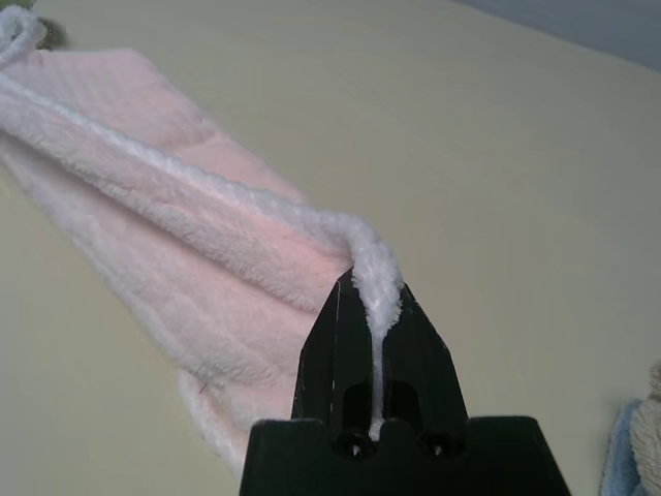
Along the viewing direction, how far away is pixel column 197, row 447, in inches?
6.4 inches.

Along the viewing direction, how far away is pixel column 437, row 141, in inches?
15.6 inches.

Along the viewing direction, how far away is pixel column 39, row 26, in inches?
15.9 inches.

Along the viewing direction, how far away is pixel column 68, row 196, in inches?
8.5 inches.

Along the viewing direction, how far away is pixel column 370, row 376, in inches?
3.3 inches.

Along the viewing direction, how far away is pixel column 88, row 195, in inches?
8.4 inches.

